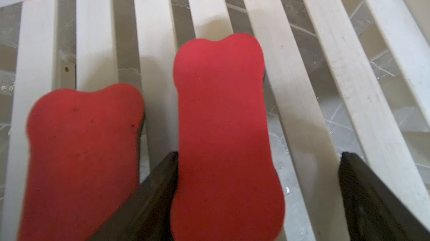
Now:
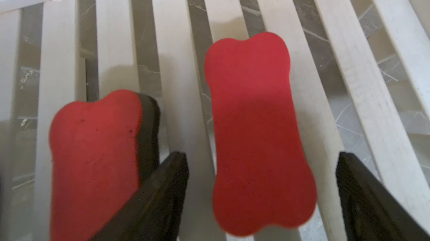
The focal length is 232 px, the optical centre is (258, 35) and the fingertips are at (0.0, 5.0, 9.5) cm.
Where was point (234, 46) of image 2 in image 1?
[205, 46]
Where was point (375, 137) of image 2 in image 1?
[365, 132]
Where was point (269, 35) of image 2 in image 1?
[244, 35]
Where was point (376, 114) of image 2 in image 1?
[366, 107]
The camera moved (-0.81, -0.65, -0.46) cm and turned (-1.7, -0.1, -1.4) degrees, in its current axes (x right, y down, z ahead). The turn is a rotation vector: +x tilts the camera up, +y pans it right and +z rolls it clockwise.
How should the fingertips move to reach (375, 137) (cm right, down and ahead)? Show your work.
In image 1: (365, 132)
Lens distortion: small
Without the rotation = (365, 132) rotated by (1.7, 0.1, 1.4) degrees = (362, 127)
Parallax in x = 362 − 375 = -13 px
Pixels from centre = 362 − 258 = 104 px
Depth = (focal length × move right − pixels from centre × move ahead) ÷ parallax = (232 × (-0.81) − 104 × (-0.46)) ÷ (-13) = (-187.92 − (-47.84)) ÷ (-13) = -140.08 ÷ (-13) = 10.8 cm
Right of the camera ≈ 5.5 cm
Down from the camera ≈ 4.5 cm
From the fingertips = (right, down, depth) − fingertips = (5.5, 4.5, 10.8) − (0.0, 5.0, 9.5) = (5.5, -0.5, 1.3) cm
Would closing now pinch that exact spot? no
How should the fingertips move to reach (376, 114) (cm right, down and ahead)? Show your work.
In image 1: (366, 107)
Lens distortion: small
Without the rotation = (366, 107) rotated by (1.7, 0.1, 1.4) degrees = (364, 102)
Parallax in x = 364 − 376 = -12 px
Pixels from centre = 364 − 258 = 106 px
Depth = (focal length × move right − pixels from centre × move ahead) ÷ parallax = (232 × (-0.81) − 106 × (-0.46)) ÷ (-12) = (-187.92 − (-48.76)) ÷ (-12) = -139.16 ÷ (-12) = 11.6 cm
Right of the camera ≈ 5.9 cm
Down from the camera ≈ 3.7 cm
From the fingertips = (right, down, depth) − fingertips = (5.9, 3.7, 11.6) − (0.0, 5.0, 9.5) = (5.9, -1.3, 2.1) cm
Would closing now pinch that exact spot? no
